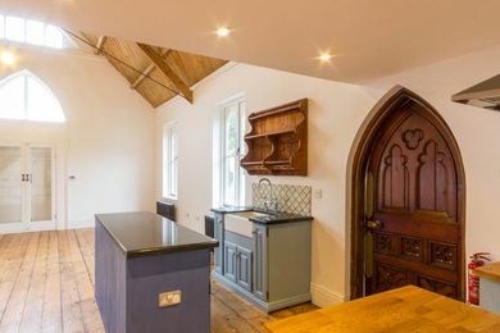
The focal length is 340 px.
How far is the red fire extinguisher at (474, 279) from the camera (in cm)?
231.4
